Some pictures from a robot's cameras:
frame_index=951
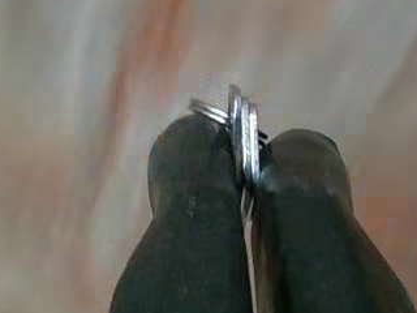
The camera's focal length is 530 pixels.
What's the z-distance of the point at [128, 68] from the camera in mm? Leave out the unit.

217

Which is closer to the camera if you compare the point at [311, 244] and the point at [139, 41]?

point at [311, 244]

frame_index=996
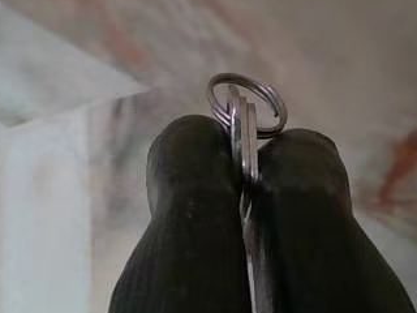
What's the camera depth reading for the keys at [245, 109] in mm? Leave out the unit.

99

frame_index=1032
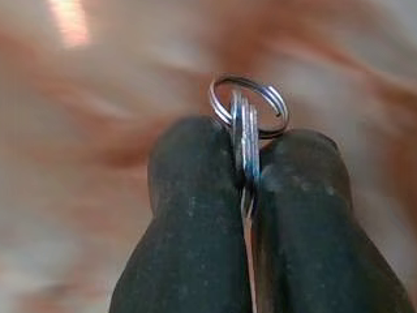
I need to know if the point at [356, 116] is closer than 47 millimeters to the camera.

No.

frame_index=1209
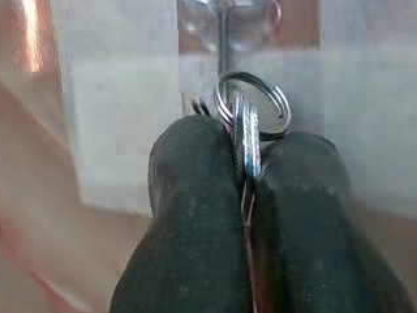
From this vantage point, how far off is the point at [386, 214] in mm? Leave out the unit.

110

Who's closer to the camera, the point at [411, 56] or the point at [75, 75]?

point at [411, 56]

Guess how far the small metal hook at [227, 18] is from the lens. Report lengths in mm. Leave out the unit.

104

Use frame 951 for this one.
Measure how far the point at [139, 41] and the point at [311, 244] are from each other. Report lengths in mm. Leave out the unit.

157

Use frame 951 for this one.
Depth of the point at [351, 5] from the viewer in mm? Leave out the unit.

160

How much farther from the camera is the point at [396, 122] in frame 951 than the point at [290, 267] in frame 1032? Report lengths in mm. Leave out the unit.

119

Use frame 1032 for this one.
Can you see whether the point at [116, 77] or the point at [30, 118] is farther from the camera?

point at [30, 118]

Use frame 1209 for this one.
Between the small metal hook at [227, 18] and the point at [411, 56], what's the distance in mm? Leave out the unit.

36

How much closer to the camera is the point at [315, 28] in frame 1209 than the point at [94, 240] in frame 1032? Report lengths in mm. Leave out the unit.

76

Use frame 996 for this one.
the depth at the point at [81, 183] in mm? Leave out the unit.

701

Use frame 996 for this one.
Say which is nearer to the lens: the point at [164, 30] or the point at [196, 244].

point at [196, 244]

